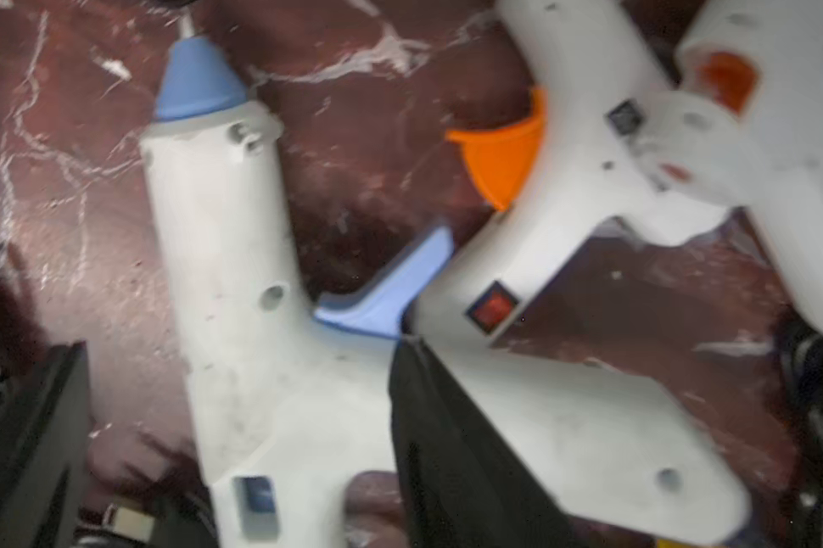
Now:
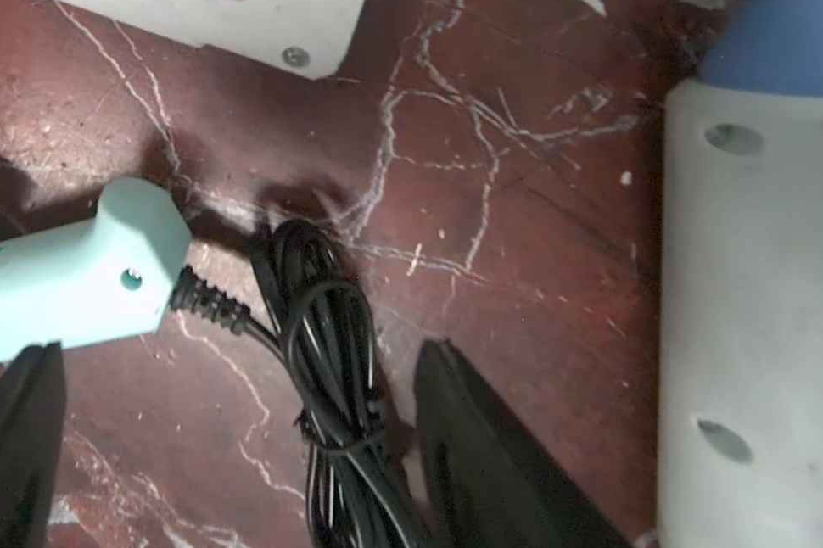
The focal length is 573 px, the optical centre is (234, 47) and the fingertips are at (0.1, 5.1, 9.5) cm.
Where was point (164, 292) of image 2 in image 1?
out of view
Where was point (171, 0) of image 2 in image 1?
out of view
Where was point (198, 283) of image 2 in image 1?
out of view
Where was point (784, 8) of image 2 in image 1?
[177, 64]
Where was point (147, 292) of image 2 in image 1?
out of view
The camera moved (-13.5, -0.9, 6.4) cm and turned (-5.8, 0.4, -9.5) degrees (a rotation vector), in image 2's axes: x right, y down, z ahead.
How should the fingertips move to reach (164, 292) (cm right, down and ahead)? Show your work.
Match in image 1: out of view, so can't triangulate
Depth by eye ≈ 13.6 cm
Right of the camera ≈ -1.7 cm
Down from the camera ≈ 5.4 cm
Offset = (right, down, depth) - fingertips = (-1.7, 5.4, 13.6) - (0.1, 5.1, 9.5) = (-1.8, 0.3, 4.1) cm
Between the fingers? no
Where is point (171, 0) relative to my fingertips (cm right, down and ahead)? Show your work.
Match in image 1: out of view, so can't triangulate
Depth by eye ≈ 11.8 cm
Right of the camera = (x - centre x) · depth / focal length = (171 - 234) · 11.8 / 573 = -1.3 cm
Down from the camera = (y - centre y) · depth / focal length = (0 - 47) · 11.8 / 573 = -1.0 cm
Offset = (right, down, depth) - fingertips = (-1.3, -1.0, 11.8) - (0.1, 5.1, 9.5) = (-1.4, -6.1, 2.3) cm
Between the fingers? no
